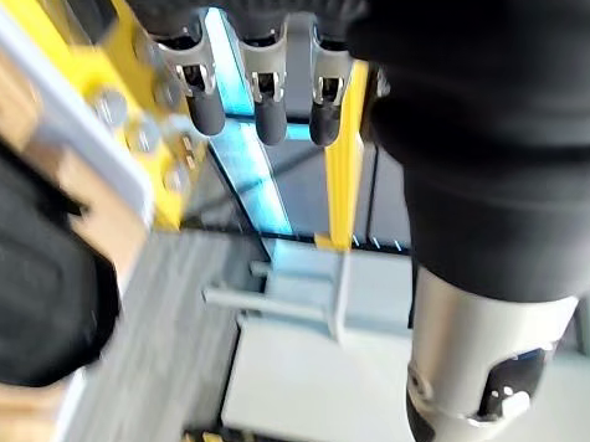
Prompt: I need to know which is nearer the camera, the surface at 332,133 or the surface at 432,270.
Response: Should be the surface at 432,270.

Prompt: I need to know which is nearer the camera, the surface at 344,174 or the surface at 343,5.
Response: Should be the surface at 343,5.

Prompt: I need to know which is nearer the camera, the surface at 476,387 or the surface at 444,422.
Response: Should be the surface at 476,387.

Prompt: Depth estimate for the surface at 270,19, please. Measure in millimetres.
Response: The depth is 115 mm.

